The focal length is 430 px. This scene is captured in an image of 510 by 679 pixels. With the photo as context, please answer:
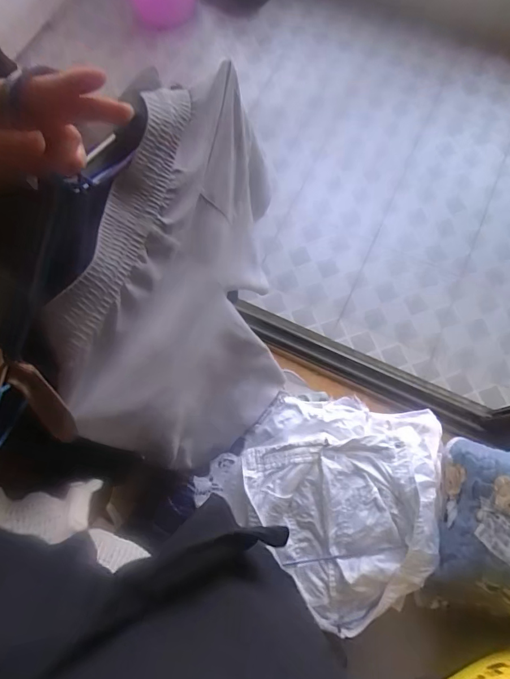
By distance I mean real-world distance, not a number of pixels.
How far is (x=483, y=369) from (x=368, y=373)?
0.354m

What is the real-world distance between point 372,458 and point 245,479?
0.239m

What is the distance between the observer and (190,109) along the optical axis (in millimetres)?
443

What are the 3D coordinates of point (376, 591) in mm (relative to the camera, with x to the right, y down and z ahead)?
(213, 442, 756)

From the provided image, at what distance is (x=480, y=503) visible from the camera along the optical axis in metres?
0.710

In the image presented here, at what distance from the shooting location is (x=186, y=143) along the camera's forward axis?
445 millimetres

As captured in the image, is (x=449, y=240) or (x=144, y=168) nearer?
(x=144, y=168)

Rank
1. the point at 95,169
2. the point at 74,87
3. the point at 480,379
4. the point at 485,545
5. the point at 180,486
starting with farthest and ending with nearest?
1. the point at 480,379
2. the point at 180,486
3. the point at 485,545
4. the point at 95,169
5. the point at 74,87

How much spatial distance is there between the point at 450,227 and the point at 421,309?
13.53 inches

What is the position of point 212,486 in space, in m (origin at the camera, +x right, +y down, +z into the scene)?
(-0.079, 0.274, 0.802)

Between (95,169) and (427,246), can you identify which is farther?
(427,246)

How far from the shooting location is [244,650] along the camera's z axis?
429mm

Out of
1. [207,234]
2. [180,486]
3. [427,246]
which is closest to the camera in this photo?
[207,234]

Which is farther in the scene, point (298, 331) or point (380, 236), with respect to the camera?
point (380, 236)

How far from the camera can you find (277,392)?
0.841 m

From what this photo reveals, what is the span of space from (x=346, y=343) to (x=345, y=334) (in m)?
0.029

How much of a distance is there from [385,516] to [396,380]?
0.611m

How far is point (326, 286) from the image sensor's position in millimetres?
1441

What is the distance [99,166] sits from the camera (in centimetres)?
40.2

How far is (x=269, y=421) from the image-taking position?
820 millimetres

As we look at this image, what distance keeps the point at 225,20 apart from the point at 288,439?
7.170ft

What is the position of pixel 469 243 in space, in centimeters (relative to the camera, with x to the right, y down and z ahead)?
(74.2, -33.3, 148.9)

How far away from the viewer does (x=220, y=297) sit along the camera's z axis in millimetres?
643
